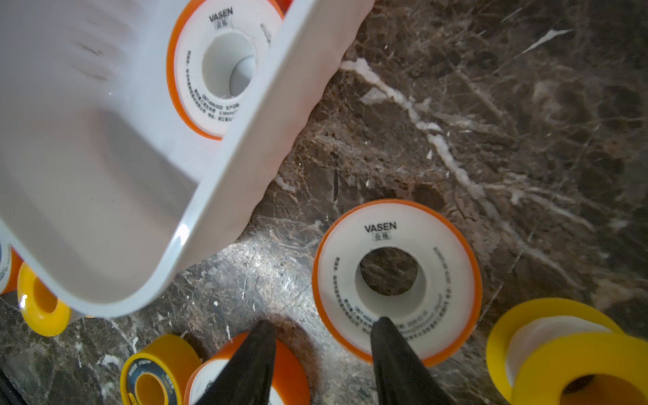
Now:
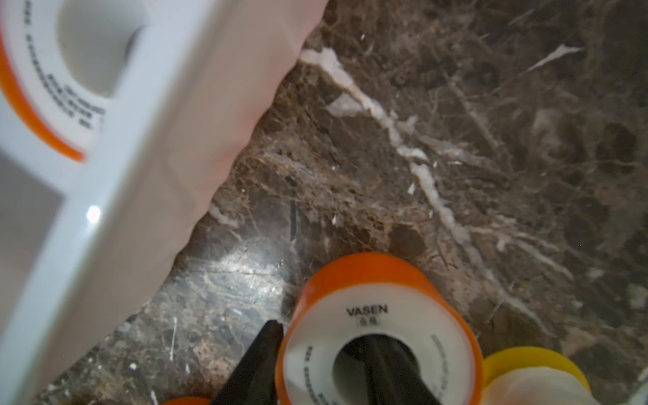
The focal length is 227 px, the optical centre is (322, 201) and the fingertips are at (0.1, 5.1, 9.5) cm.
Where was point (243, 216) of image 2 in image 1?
[299, 183]
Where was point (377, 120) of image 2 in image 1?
[399, 104]
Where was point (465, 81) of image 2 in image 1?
[469, 68]
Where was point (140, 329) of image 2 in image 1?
[223, 273]
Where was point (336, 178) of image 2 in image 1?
[368, 150]
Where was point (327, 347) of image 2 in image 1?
[350, 258]
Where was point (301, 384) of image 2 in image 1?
[331, 291]
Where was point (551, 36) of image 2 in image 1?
[540, 24]
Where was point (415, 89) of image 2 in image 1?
[428, 78]
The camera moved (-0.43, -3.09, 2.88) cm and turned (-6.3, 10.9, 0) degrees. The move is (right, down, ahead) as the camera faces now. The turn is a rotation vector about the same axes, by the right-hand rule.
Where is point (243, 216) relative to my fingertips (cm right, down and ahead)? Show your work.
In image 1: (299, 183)
Lens distortion: small
With the camera's turn undone = (299, 183) rotated by (6.3, -10.9, 0) degrees = (253, 156)
Disparity in y = 156 − 216 = -60 px
Pixels from centre = 156 − 201 = -45 px
Depth = (focal length × move down − pixels from centre × move ahead) ÷ disparity = (227 × (-3.09) − (-45) × 2.88) ÷ (-60) = (-701.43 − (-129.6)) ÷ (-60) = -571.83 ÷ (-60) = 9.5 cm
Right of the camera = (x − centre x) × depth ÷ focal length = (243 − 322) × 9.5 ÷ 227 = -3.3 cm
Down from the camera = (y − centre y) × depth ÷ focal length = (216 − 201) × 9.5 ÷ 227 = 0.6 cm
From the fingertips = (right, down, depth) − fingertips = (-3.3, 0.6, 9.5) − (0.1, 5.1, 9.5) = (-3.4, -4.5, 0.0) cm
Would closing now pinch that exact spot? no
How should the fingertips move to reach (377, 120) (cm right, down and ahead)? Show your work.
In image 1: (399, 104)
Lens distortion: small, but non-square pixels can throw off triangulation
Estimated depth ≈ 9.0 cm
Right of the camera ≈ 2.2 cm
Down from the camera ≈ -3.0 cm
From the fingertips = (right, down, depth) − fingertips = (2.2, -3.0, 9.0) − (0.1, 5.1, 9.5) = (2.1, -8.1, -0.5) cm
Would closing now pinch that exact spot? no
